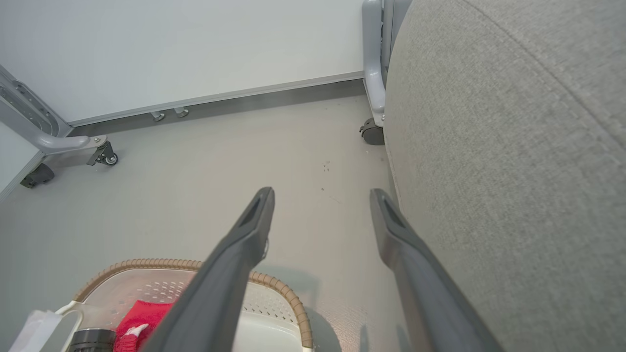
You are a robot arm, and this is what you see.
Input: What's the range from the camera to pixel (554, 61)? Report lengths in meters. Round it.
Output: I'd estimate 0.12 m.
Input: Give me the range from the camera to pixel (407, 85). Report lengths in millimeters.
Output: Maybe 255 mm.
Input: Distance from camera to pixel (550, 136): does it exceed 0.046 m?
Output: yes
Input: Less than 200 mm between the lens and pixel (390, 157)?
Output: no
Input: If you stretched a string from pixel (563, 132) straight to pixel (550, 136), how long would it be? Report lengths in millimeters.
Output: My estimate is 5 mm.
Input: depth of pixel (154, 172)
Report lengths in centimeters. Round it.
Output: That's 65 cm.
